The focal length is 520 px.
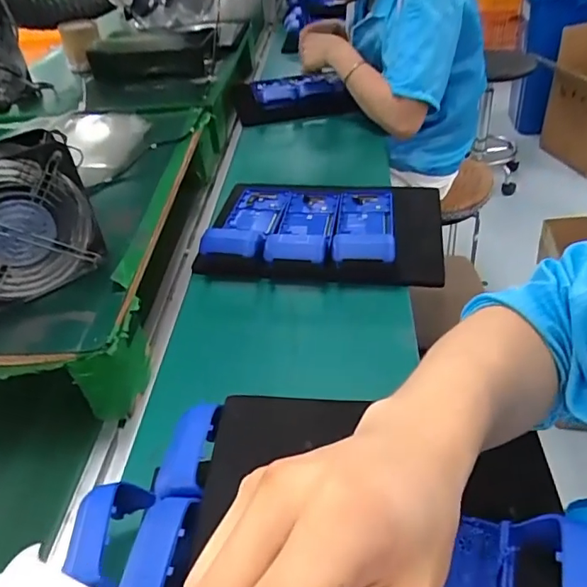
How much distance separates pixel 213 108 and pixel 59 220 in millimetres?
596

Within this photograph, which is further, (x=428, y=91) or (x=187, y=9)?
(x=187, y=9)

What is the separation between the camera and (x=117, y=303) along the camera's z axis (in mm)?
544

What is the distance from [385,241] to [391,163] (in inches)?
24.17

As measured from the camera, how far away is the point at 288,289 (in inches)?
27.98

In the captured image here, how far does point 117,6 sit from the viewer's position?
1186 millimetres

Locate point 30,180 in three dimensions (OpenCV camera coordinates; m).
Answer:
(-0.251, -0.108, 0.497)

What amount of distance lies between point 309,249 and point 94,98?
774 millimetres

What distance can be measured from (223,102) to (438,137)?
1.606 ft

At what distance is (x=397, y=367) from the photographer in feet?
2.00

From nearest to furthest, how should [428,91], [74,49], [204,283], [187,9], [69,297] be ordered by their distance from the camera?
[69,297]
[204,283]
[428,91]
[74,49]
[187,9]

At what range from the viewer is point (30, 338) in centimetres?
49.9

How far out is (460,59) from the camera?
1.03 m

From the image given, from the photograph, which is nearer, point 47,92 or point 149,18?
point 47,92

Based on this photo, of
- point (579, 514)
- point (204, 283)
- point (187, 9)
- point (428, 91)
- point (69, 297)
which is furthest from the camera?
point (187, 9)

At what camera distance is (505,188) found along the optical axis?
2247 mm

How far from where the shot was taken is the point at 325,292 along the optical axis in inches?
27.51

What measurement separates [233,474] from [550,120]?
2.41 m

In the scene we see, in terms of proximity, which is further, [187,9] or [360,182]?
[187,9]

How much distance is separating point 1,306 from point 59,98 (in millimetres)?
723

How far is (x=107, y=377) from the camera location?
1.709ft

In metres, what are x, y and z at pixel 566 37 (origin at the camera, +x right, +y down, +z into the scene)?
(1.134, -1.061, 2.153)

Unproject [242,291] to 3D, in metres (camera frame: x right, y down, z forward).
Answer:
(-0.069, -0.002, 0.702)
